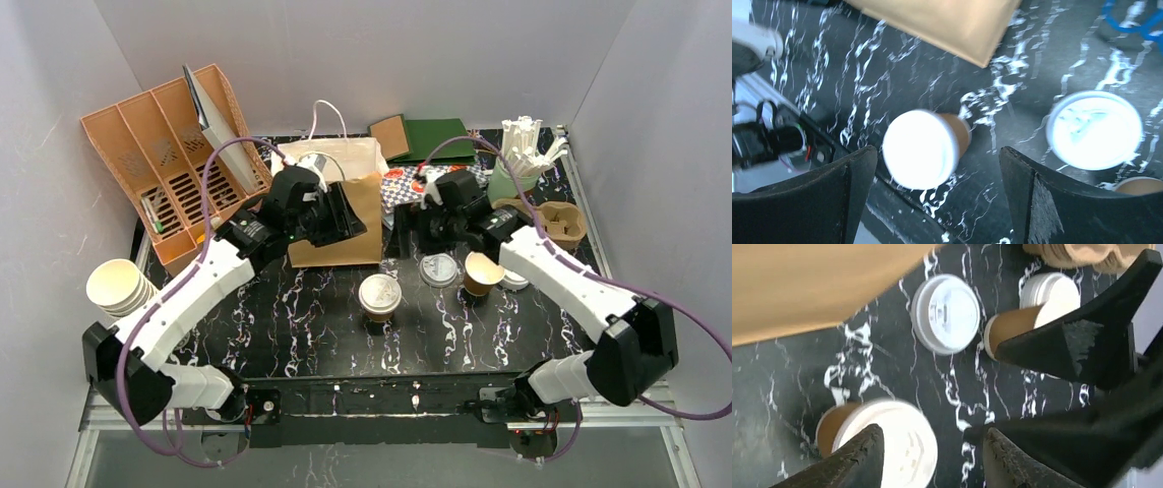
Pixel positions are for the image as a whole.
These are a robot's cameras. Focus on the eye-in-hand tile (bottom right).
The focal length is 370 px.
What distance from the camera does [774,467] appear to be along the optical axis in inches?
12.86

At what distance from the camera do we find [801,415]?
0.339 metres

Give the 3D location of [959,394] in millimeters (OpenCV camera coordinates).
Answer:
(15, 36, 456)

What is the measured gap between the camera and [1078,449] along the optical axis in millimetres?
185

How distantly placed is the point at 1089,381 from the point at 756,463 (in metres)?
0.289

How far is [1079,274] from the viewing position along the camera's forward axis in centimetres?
59.1

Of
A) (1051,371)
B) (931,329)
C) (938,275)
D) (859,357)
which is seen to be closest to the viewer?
(1051,371)

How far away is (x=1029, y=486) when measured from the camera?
8.3 centimetres

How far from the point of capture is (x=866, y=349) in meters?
0.377

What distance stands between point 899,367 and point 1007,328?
0.437ft

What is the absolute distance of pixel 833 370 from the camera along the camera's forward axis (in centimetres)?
35.7

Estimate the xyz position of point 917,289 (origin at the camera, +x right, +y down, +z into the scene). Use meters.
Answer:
(-0.034, -0.083, 0.411)

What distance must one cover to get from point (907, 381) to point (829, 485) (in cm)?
32.7

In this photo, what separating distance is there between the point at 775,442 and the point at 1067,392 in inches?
17.25

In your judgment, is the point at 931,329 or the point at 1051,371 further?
the point at 931,329

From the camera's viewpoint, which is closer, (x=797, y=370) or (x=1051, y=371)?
(x=1051, y=371)

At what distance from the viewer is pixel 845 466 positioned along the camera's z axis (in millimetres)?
96

